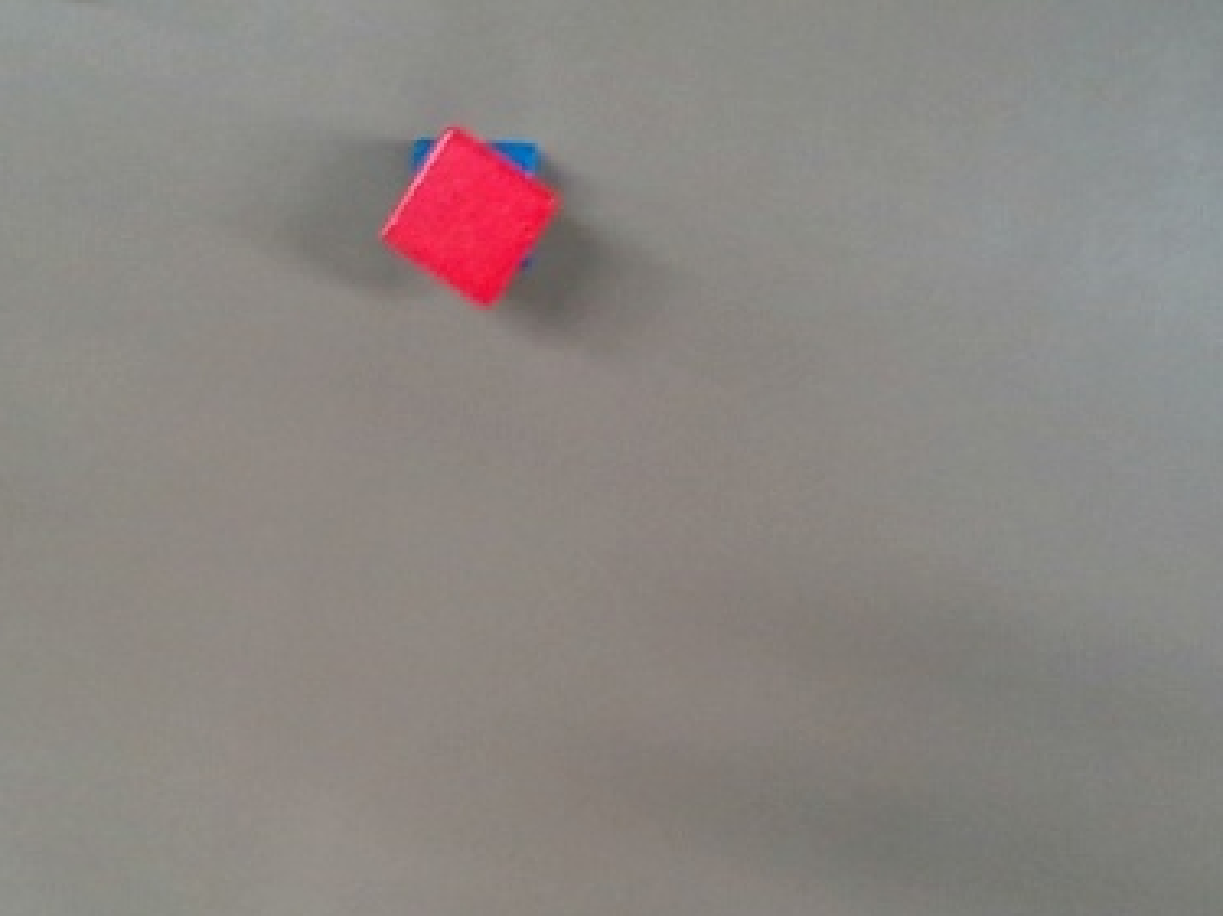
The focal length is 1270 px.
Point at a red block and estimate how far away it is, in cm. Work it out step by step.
Location: (471, 213)
Edges: (414, 180), (527, 253)
Span in the image = sqrt((527 - 414)^2 + (253 - 180)^2) = 135 px
Physical span: about 4.9 cm
Distance = focal length * physical span / span in the image = 1270 * 4.9 / 135 = 46.1 cm
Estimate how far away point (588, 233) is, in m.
0.557
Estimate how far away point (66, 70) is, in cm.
54.8
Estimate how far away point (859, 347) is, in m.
0.566
